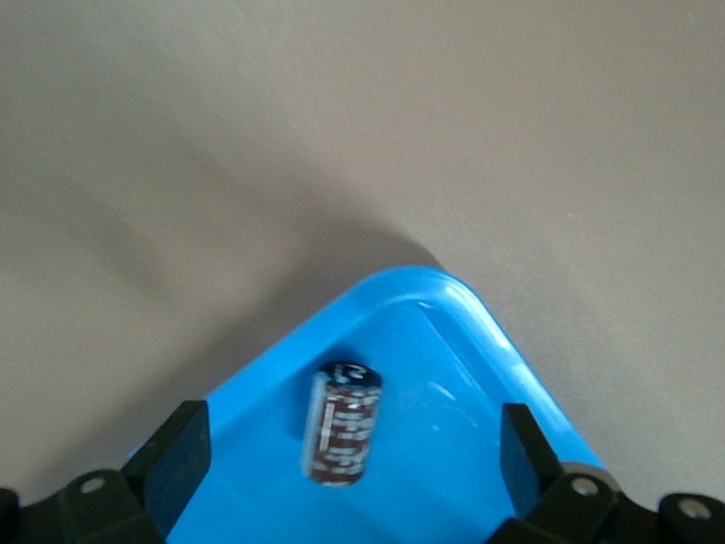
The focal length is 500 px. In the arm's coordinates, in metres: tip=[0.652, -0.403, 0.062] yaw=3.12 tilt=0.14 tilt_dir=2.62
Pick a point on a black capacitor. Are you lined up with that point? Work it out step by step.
Black capacitor: pixel (342, 420)
Spot straight below the gripper: (348, 374)
Offset right in the image ~ -0.004 m
Offset up in the image ~ -0.016 m
Image right, in the arm's axes = (cos(yaw), sin(yaw)) = (cos(3.12), sin(3.12)) = (-1.000, 0.022)
Image up, in the arm's axes = (-sin(yaw), cos(yaw)) = (-0.022, -1.000)
Move = offset right * image right + offset up * image up = -0.004 * (-1.000, 0.022) + (-0.016) * (-0.022, -1.000) = (0.004, 0.016) m
Goal = tip + move = (0.652, -0.403) + (0.004, 0.016) = (0.656, -0.387) m
Distance to move = sqrt(0.004**2 + 0.016**2) = 0.016 m
Lined up (within 0.02 m)? 0.016 < 0.02, so yes
